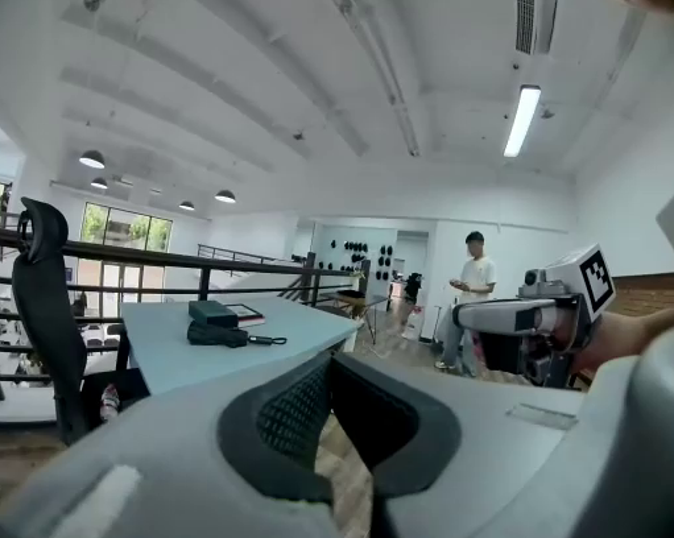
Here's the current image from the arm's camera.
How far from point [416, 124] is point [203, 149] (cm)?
Approximately 513.2cm.
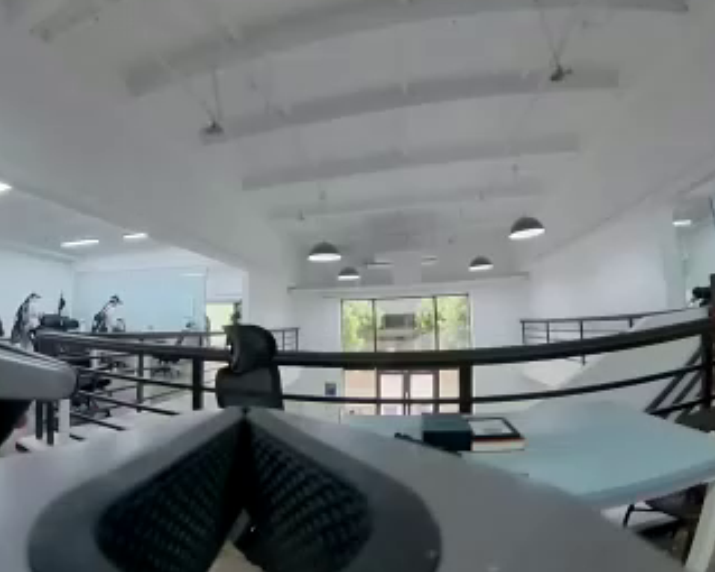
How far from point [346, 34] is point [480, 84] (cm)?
Approximately 205.1cm.
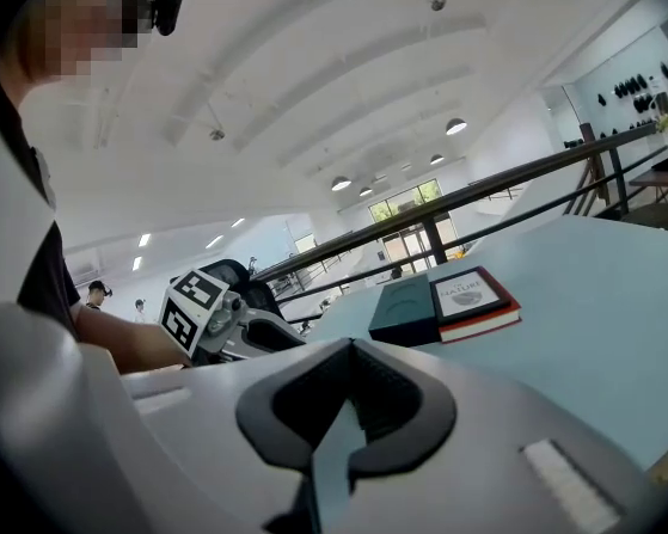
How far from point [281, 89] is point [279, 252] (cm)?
Approximately 461.7cm.
